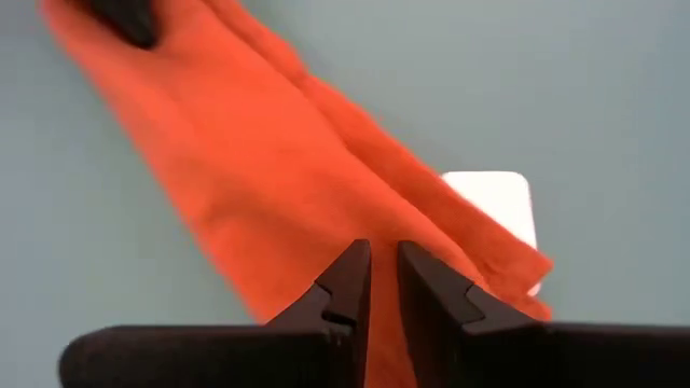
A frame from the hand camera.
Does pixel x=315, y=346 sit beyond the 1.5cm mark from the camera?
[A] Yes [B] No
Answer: [A]
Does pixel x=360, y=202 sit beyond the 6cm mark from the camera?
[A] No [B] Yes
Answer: [B]
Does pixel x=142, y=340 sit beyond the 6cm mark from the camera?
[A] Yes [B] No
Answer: [B]
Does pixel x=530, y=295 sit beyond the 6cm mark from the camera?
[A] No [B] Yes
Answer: [B]
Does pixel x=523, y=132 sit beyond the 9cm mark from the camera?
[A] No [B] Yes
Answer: [B]
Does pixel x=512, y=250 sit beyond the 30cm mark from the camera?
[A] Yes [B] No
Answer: [B]
